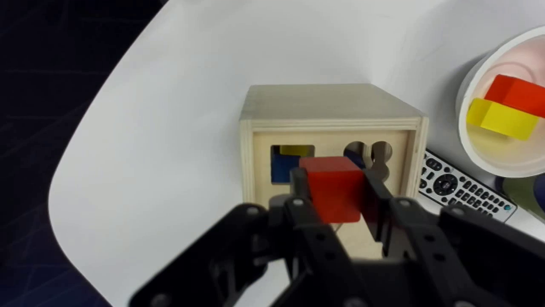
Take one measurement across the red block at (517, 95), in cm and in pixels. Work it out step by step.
Actual span ≈ 2.9 cm
Edges: (514, 108), (523, 80)
Span in pixels = √((523 − 514)² + (108 − 80)²) = 29 px
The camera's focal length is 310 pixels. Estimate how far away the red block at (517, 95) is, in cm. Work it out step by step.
Depth = focal length × actual span / span in pixels = 310 × 2.9 / 29 = 31.0 cm
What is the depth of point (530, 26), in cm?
33.5
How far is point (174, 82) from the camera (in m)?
0.347
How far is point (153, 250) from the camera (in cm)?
43.1
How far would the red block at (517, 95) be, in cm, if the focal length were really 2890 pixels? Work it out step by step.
Depth = focal length × actual span / span in pixels = 2890 × 2.9 / 29 = 289.0 cm
